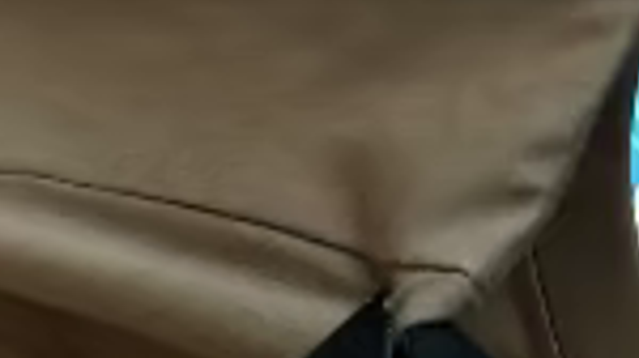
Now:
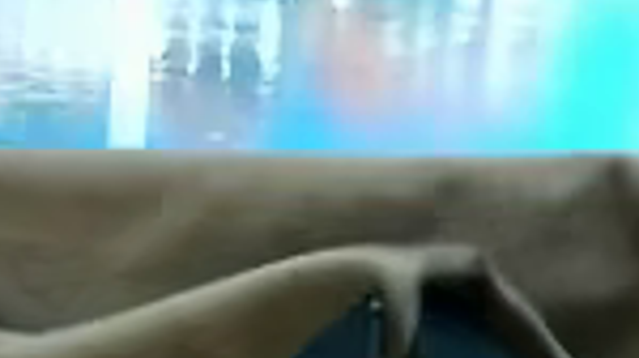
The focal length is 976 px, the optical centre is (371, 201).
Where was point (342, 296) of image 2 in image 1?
moved
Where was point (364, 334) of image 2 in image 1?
on the gripper
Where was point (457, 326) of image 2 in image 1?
on the gripper
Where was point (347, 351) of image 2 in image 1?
on the gripper
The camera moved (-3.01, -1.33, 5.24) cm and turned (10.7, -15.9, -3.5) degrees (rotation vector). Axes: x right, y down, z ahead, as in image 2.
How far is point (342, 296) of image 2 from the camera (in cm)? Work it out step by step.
Match in image 1: it moved, so can't triangulate
Depth by eye ~ 16.9 cm
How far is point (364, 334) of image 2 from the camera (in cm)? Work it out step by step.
Match in image 1: it moves with the camera, so can't triangulate
Depth by eye ~ 14.6 cm
